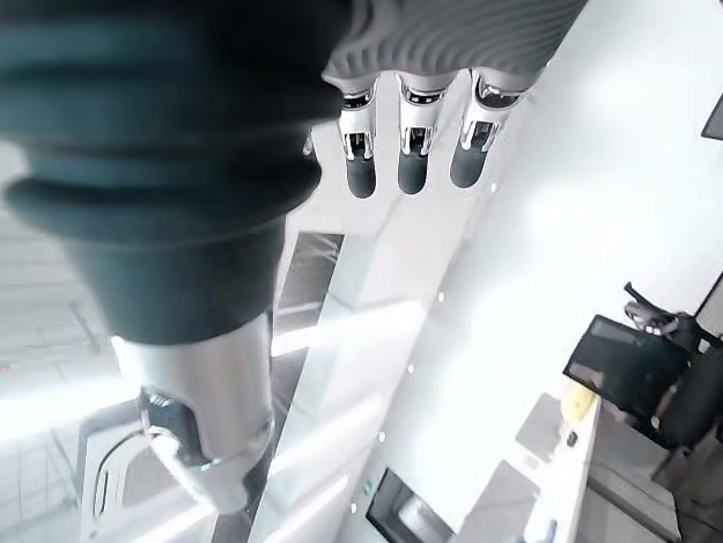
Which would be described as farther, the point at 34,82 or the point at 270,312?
the point at 270,312

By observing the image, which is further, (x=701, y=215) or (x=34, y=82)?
(x=701, y=215)

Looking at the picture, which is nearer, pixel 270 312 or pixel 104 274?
pixel 104 274

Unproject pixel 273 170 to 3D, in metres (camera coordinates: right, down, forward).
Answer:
(-0.014, -0.016, 0.059)

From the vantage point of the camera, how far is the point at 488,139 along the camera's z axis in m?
0.15

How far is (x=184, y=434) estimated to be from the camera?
0.08 metres

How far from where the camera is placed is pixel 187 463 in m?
0.08

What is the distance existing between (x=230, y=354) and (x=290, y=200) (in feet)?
0.11

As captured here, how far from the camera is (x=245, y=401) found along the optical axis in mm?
79

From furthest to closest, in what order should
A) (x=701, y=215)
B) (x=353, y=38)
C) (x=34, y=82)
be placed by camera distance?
(x=701, y=215) > (x=353, y=38) > (x=34, y=82)

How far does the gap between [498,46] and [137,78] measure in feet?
0.22

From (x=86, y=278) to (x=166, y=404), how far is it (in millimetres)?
30

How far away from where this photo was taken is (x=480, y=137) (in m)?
0.15

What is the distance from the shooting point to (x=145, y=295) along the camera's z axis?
0.196 ft

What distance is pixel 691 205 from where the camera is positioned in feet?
5.34

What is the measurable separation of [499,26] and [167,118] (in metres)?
0.06

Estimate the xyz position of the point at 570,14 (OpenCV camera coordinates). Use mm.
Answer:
(40, -49, 73)

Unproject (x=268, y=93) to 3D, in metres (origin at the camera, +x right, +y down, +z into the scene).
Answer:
(-0.013, -0.025, 0.051)

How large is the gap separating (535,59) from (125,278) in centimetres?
9.4

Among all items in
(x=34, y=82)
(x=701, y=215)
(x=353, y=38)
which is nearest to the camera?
(x=34, y=82)

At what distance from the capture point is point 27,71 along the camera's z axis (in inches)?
1.66

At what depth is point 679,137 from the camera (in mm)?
1664
